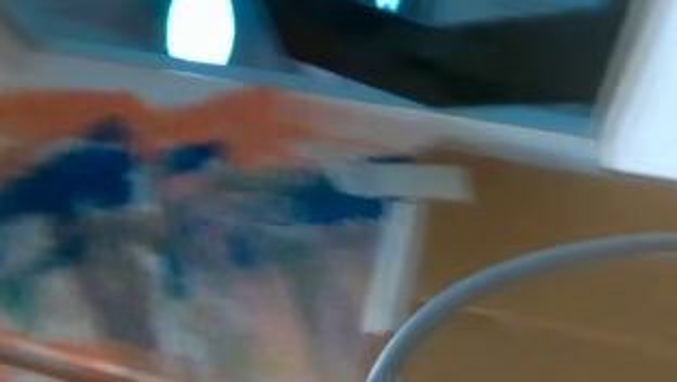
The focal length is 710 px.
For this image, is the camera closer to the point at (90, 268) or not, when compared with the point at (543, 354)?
No
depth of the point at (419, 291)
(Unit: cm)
96.0
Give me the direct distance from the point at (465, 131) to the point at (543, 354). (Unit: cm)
36.3
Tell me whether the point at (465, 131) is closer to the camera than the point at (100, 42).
Yes
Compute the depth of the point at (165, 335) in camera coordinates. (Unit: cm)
102.3
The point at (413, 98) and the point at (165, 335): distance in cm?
57.7
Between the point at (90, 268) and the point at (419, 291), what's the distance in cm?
51.8
